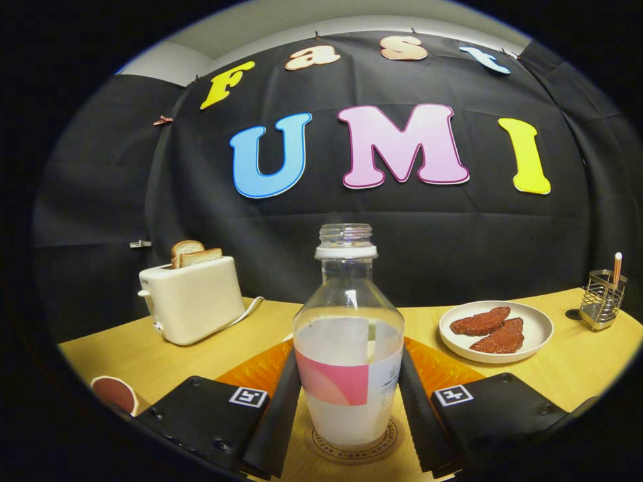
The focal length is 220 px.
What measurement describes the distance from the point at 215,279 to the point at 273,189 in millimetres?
364

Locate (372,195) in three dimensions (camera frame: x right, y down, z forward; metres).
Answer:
(0.130, -0.136, 0.547)

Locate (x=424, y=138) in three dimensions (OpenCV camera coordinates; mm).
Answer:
(264, -322, 485)

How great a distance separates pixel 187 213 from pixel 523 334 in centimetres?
110.7

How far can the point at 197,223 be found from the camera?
78.6 centimetres

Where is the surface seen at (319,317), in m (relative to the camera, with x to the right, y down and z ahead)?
(-0.002, 0.043, 0.101)

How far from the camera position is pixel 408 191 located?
51.5 cm

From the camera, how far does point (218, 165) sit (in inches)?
28.65

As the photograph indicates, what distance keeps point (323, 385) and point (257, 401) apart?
4.3 cm

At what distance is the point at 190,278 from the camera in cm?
35.5

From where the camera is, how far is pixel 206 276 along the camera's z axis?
0.39m

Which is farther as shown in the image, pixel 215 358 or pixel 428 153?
pixel 428 153

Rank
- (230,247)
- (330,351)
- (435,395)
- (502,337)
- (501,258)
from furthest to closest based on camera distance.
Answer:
1. (230,247)
2. (501,258)
3. (502,337)
4. (330,351)
5. (435,395)

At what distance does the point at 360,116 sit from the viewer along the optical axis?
536 mm

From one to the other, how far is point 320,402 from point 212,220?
79.6cm

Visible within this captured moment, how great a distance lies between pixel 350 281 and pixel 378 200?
47.6 cm

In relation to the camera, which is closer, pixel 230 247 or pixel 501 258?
pixel 501 258

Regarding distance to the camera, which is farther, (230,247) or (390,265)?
(230,247)

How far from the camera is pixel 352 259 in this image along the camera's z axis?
0.351 feet

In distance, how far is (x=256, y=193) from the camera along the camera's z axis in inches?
26.34

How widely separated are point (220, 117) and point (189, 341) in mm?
937

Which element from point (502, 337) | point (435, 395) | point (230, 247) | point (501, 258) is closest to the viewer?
point (435, 395)

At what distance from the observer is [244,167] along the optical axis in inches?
26.88
